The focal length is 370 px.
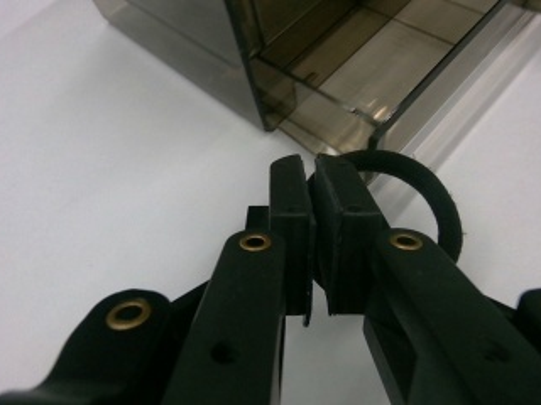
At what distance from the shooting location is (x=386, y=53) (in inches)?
6.37

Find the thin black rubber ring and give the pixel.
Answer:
(431, 198)

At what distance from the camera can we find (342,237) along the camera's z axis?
76mm

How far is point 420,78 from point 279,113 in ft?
0.20

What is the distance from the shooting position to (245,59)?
4.77 inches

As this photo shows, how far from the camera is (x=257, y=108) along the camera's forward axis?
0.464ft

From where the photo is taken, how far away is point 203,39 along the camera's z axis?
0.13 metres

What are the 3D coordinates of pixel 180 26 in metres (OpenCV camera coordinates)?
(-0.034, -0.066, 0.138)

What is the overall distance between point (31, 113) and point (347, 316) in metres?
0.19

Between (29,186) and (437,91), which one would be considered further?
(29,186)

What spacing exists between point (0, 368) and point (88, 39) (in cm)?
17.3

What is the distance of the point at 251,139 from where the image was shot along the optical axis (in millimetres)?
157

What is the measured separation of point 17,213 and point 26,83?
85mm

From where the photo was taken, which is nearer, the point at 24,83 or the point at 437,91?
the point at 437,91

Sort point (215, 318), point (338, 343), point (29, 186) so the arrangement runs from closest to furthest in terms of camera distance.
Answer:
point (215, 318), point (338, 343), point (29, 186)

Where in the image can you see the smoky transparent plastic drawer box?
[330,68]

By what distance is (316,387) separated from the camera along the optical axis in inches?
4.22

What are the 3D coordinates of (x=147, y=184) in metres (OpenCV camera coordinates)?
(-0.051, -0.007, 0.156)

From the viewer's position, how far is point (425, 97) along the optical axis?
12.0cm
